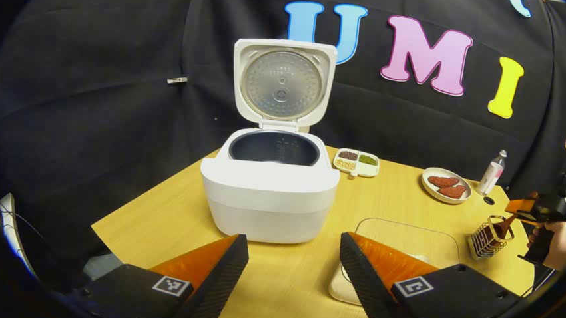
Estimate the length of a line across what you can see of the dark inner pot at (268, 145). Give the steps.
Physical span ~ 20.3 cm
Edges: (231, 142), (318, 150)
Apparent span = sqrt((318 - 231)**2 + (150 - 142)**2) = 87 px
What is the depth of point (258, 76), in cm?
48.4
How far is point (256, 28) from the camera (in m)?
0.792
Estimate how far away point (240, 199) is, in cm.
30.3
